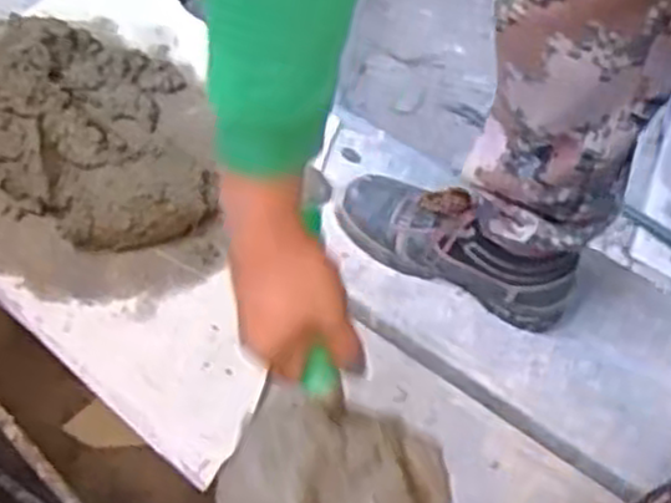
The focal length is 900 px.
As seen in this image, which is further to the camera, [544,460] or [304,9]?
[544,460]

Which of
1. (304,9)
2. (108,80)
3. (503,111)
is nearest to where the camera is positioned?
(304,9)

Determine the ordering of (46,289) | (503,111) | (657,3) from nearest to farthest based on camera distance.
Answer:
(657,3)
(503,111)
(46,289)

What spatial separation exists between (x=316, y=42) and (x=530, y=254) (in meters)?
0.47

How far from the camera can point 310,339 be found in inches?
22.48

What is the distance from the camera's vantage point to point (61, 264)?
97.6 cm

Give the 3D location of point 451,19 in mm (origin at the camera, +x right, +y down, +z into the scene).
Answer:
(278, -581, 2287)

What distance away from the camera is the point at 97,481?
6.524 feet

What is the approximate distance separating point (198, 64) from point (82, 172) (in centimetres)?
25.7

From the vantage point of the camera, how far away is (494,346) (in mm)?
975

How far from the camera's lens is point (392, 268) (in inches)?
40.56

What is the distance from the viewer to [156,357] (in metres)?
0.92

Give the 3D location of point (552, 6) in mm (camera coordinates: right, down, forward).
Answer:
(159, -184, 697)

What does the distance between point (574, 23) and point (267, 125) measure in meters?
0.30

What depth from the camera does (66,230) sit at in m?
0.99

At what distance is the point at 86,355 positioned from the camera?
3.027 ft

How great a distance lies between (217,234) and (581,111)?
1.407 feet

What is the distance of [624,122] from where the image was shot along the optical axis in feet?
2.42

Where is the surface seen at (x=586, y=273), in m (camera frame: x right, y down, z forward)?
(0.263, 0.023, 0.995)

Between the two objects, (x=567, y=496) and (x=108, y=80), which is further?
(x=108, y=80)

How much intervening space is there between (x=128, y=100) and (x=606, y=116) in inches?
24.12

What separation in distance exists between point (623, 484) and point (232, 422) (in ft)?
1.25

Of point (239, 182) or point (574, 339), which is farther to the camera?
point (574, 339)
